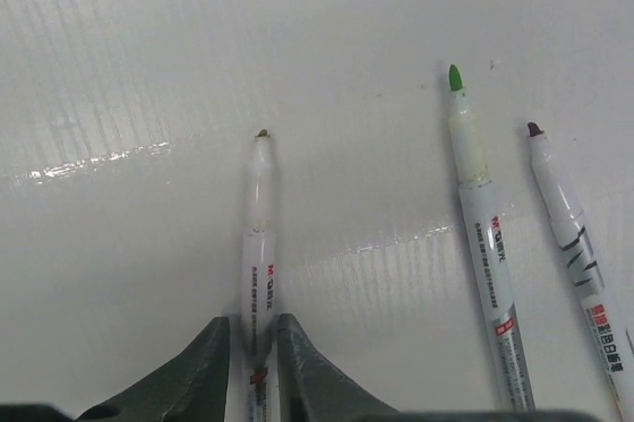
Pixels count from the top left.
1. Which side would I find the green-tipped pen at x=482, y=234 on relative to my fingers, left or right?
right
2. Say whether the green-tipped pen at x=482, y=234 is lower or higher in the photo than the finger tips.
Higher.
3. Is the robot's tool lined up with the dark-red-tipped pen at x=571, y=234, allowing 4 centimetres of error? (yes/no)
No.
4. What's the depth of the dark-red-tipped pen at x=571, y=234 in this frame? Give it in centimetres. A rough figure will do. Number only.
14
